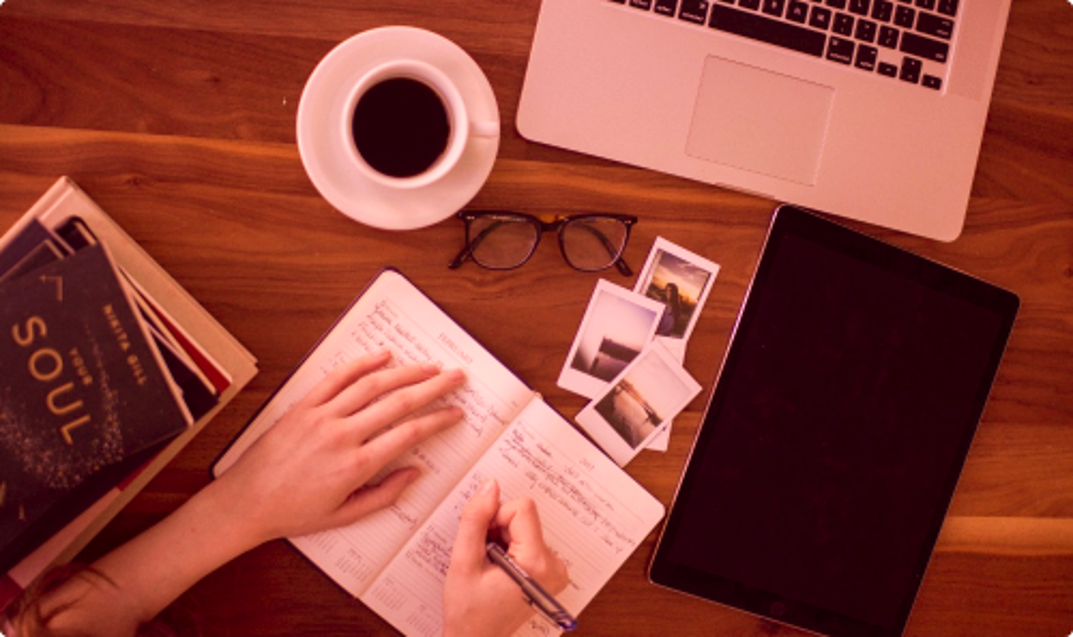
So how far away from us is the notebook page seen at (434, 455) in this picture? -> Around 71.1 centimeters.
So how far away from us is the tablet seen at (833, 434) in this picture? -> Around 72.7 centimeters.
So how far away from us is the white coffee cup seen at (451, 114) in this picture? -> Around 63.6 centimeters.
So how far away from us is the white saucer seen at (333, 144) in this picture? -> Around 63.5 centimeters.
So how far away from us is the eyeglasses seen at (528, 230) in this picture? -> Around 71.9 centimeters.
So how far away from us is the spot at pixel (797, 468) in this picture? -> Around 72.4 centimeters.
